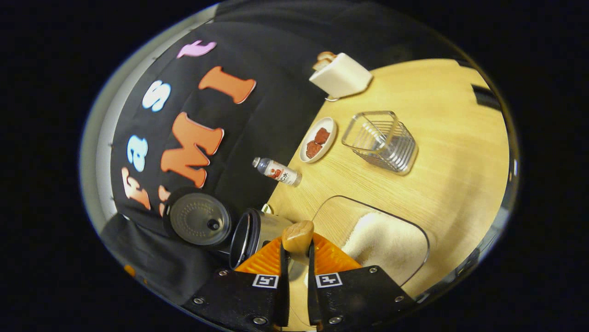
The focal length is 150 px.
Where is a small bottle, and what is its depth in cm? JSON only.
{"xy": [276, 170], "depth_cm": 50.7}
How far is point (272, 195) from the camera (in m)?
0.797
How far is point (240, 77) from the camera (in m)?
0.574
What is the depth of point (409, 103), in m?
0.227
